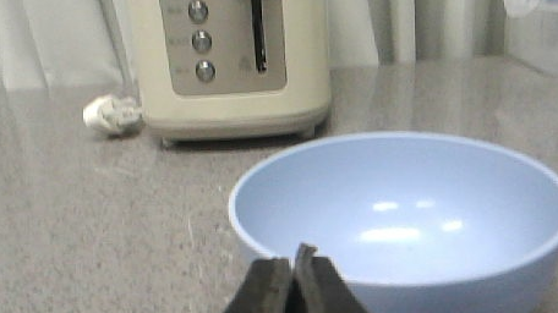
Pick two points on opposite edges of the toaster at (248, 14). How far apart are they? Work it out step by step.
Real size ≈ 14.0 cm
Endpoints: (128, 20), (325, 11)
Apparent size = √((325 - 128)² + (20 - 11)²) = 197 px
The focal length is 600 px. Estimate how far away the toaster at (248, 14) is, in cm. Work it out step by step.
Depth = focal length · real size / apparent size = 600 · 14.0 / 197 = 42.6 cm
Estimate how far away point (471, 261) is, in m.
0.273
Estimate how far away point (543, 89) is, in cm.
55.0
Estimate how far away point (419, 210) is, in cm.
29.7
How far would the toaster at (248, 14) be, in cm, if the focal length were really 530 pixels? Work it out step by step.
Depth = focal length · real size / apparent size = 530 · 14.0 / 197 = 37.7 cm
